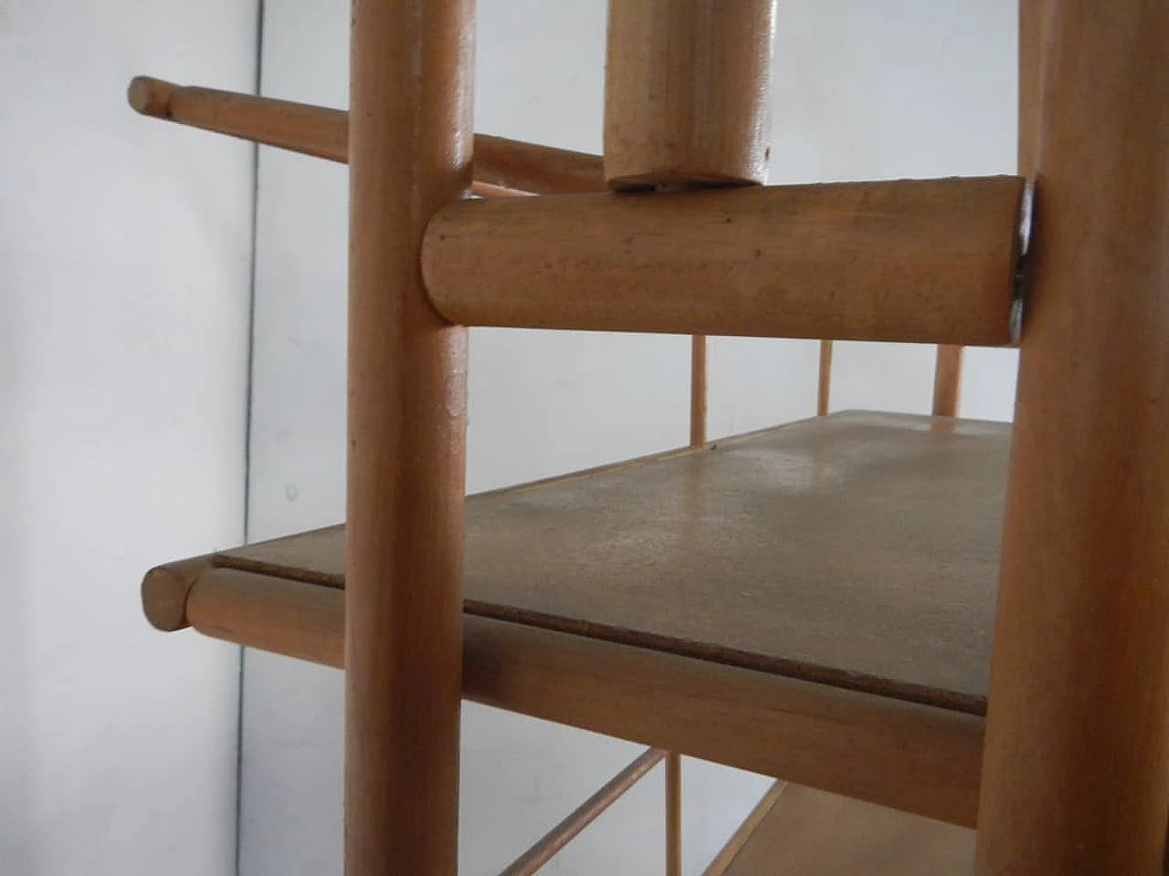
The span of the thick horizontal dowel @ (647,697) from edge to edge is 0.02 metres.
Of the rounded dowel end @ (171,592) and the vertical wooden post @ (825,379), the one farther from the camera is the vertical wooden post.
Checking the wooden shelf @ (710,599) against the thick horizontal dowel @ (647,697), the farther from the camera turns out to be the wooden shelf.
